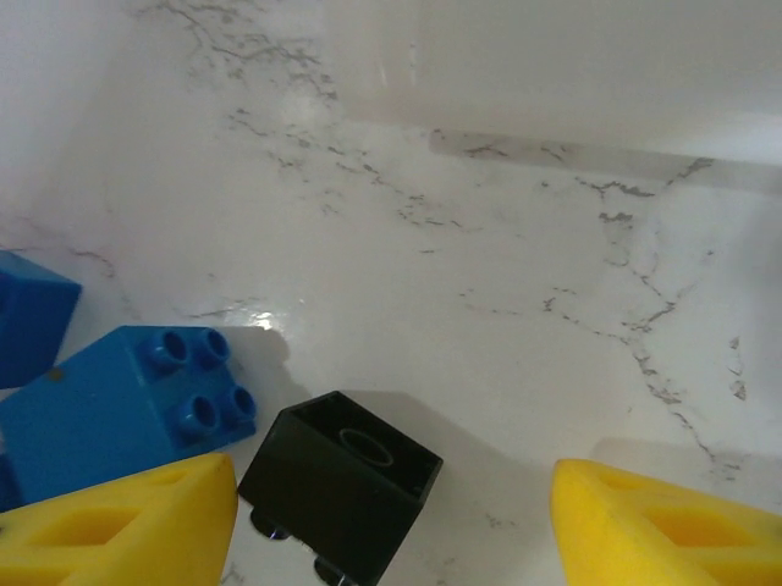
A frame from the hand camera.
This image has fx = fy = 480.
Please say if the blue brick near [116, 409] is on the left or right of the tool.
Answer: left
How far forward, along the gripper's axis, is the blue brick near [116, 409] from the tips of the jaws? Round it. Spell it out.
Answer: one centimetre
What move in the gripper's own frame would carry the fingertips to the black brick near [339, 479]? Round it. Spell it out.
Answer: one centimetre to the left / one centimetre up / zero centimetres back
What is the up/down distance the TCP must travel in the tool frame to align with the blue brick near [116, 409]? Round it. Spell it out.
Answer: one centimetre up
